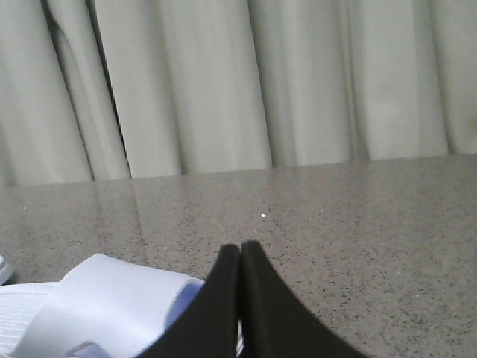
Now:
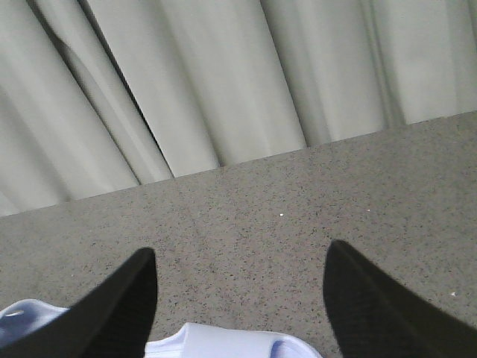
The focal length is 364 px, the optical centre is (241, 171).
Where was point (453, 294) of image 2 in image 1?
[398, 273]
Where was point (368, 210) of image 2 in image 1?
[322, 210]
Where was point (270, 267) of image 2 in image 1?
[209, 243]
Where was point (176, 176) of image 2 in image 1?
[133, 177]
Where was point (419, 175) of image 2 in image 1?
[377, 191]
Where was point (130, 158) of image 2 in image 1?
[90, 150]
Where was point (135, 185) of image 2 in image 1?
[88, 180]
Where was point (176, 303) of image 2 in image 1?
hidden
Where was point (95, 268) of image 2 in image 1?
[15, 235]
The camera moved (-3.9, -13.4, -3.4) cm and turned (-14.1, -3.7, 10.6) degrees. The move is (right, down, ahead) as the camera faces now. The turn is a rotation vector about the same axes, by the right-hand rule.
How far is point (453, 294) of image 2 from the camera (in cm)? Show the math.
Same point in image 1: (398, 273)
Lens distortion: small
Without the rotation = (398, 273) rotated by (14.1, 3.7, -10.6) degrees = (430, 151)
Disparity in y = 151 - 294 = -143 px
Pixels from centre = 151 - 171 = -20 px
Depth = (focal length × move down - pixels from centre × move ahead) / disparity = (364 × (-13.4) - (-20) × (-3.4)) / (-143) = (-4877.6 - 68) / (-143) = -4945.6 / (-143) = 34.6 cm
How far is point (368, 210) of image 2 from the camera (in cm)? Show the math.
Same point in image 1: (322, 210)
Lens distortion: small
Without the rotation = (322, 210) rotated by (14.1, 3.7, -10.6) degrees = (345, 102)
Disparity in y = 102 - 210 = -108 px
Pixels from centre = 102 - 171 = -69 px
Depth = (focal length × move down - pixels from centre × move ahead) / disparity = (364 × (-13.4) - (-69) × (-3.4)) / (-108) = (-4877.6 - 234.6) / (-108) = -5112.2 / (-108) = 47.3 cm
